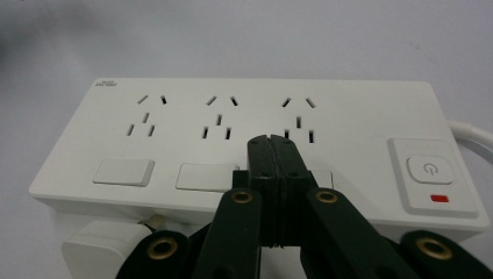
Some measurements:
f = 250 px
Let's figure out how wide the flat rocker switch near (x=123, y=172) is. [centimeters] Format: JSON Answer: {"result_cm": 1.3}
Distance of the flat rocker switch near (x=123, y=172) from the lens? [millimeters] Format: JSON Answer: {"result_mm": 125}
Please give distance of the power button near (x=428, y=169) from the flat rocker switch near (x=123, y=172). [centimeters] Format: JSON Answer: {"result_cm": 14.3}
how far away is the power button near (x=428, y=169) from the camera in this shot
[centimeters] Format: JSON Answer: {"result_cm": 11.2}
